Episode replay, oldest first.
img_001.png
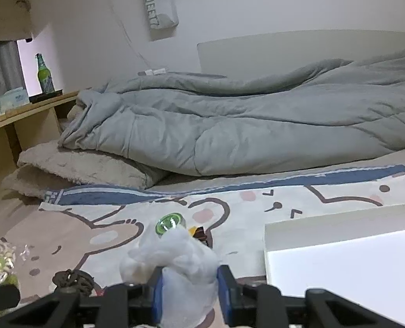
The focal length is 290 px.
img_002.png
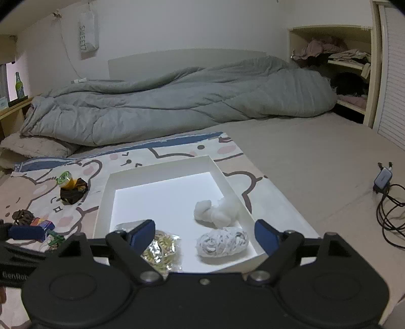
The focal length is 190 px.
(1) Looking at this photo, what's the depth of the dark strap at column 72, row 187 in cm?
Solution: approx. 42.8 cm
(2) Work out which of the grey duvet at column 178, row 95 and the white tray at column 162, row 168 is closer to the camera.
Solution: the white tray
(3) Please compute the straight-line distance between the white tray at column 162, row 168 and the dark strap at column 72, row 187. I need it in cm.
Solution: approx. 27.0 cm
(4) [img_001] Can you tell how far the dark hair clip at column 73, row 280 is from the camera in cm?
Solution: approx. 39.5 cm
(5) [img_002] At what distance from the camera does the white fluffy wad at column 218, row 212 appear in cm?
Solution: approx. 34.0 cm
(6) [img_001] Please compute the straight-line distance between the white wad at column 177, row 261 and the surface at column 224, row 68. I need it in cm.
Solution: approx. 123.9 cm
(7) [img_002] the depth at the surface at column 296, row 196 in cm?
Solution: approx. 42.4 cm
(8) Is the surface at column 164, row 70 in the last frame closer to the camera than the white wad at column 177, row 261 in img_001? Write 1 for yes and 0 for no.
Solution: 0
